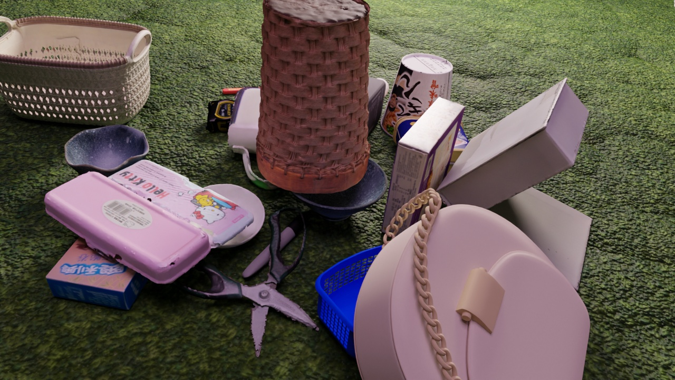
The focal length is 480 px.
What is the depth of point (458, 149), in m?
0.75
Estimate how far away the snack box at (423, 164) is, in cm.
64.4
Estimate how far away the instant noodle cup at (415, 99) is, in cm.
84.1
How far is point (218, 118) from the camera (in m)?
0.80
